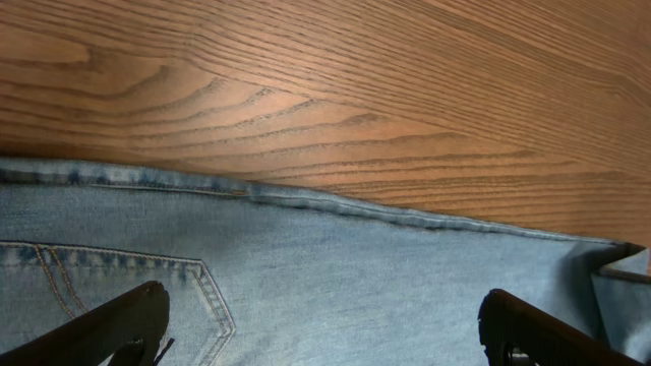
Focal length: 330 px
Input: Could you check if the surface at 264,93 is closer to the camera than 0.1 meters? Return a boolean.
Output: False
Input: please estimate depth for the surface at 506,70
Output: 0.297 meters
Input: Compute the depth of the surface at 534,215 in camera coordinates.
Output: 0.351 meters
Input: whats closer to the camera the surface at 411,287 or the surface at 333,222
Output: The surface at 333,222
Input: Estimate the camera's range to the surface at 169,207.
Output: 0.212 meters
Input: Depth reading at the surface at 318,295?
Output: 0.268 meters
